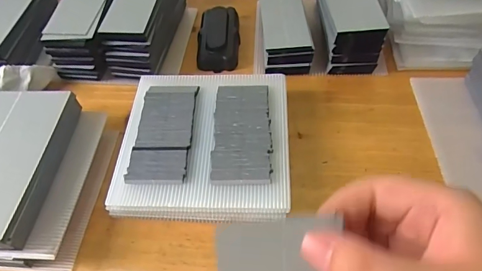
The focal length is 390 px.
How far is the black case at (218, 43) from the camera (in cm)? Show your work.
Endpoints: (220, 6), (217, 72)
Real size ≈ 8.5 cm
Size in pixels = √((220 − 217)² + (72 − 6)²) = 66 px
Distance = focal length × real size ÷ size in pixels = 390 × 8.5 ÷ 66 = 50.2 cm
